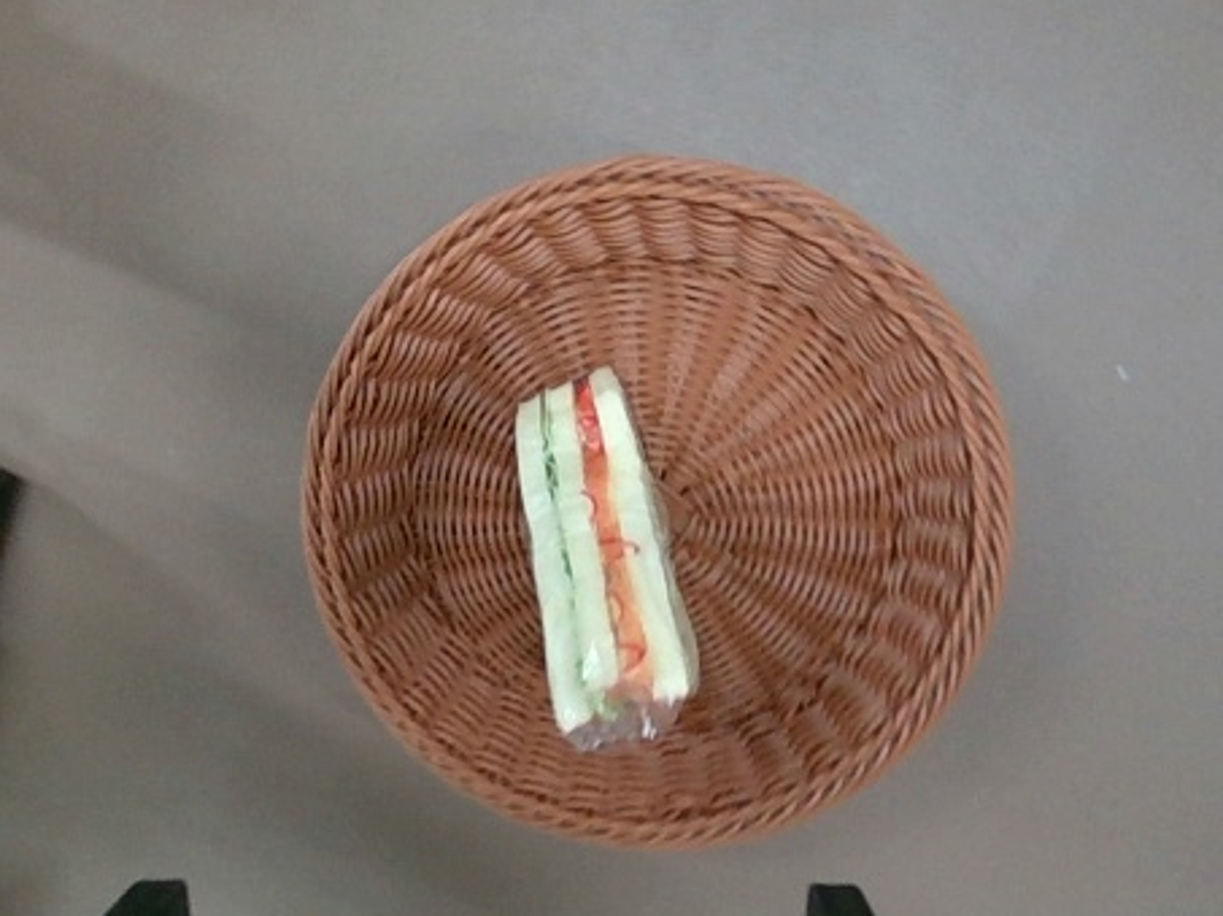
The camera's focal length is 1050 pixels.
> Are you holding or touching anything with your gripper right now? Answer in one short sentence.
No, my gripper isn't holding or touching anything.
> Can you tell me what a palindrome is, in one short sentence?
A palindrome is a word or phrase that reads the same forwards and backwards, such as "level".
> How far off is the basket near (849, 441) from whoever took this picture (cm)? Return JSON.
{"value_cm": 45.9}
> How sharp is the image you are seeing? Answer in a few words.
Slightly blurry and soft.
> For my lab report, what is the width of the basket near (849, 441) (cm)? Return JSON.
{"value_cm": 29.2}
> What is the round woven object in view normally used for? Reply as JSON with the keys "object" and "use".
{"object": "basket", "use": "holding or carrying items"}
